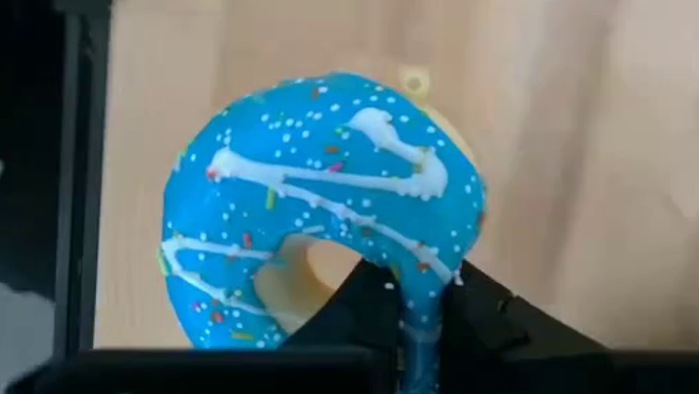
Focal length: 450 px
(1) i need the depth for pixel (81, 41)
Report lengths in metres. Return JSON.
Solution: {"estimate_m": 0.180}
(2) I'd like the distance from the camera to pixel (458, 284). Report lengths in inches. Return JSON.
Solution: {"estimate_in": 3.1}
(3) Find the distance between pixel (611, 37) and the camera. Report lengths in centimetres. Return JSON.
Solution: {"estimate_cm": 14.7}
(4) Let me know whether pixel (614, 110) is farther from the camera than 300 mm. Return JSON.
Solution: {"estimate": false}
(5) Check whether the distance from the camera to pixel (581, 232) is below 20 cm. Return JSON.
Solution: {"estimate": true}
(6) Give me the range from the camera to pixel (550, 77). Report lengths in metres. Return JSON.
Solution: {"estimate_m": 0.153}
